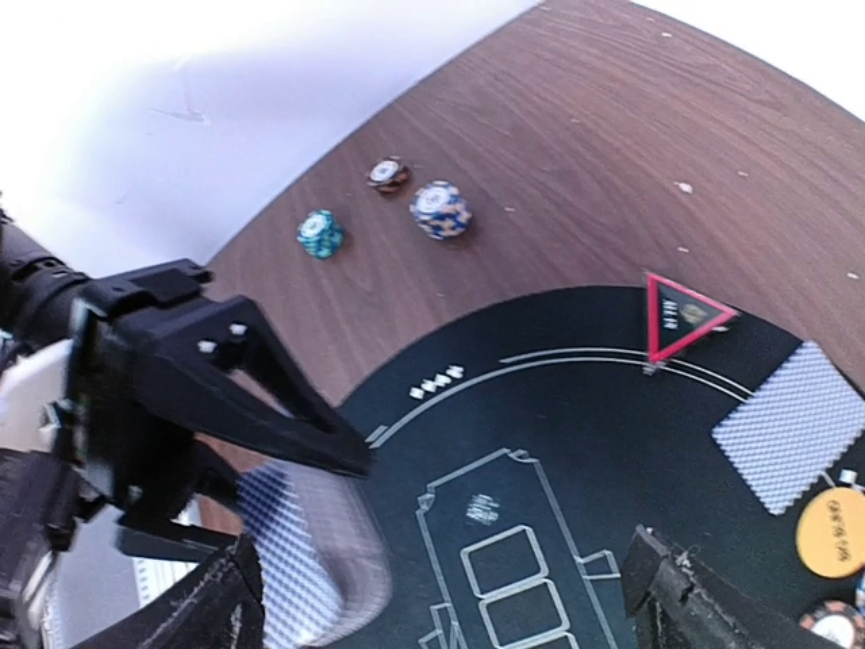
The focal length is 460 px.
Q1. Relative to my gripper, is the red triangle marker on the left or the right? Reply in plain English.
A1. I'm going with right.

Q2. if the hand moves 100mm straight ahead, does it still fall short of the red triangle marker
A2. Yes

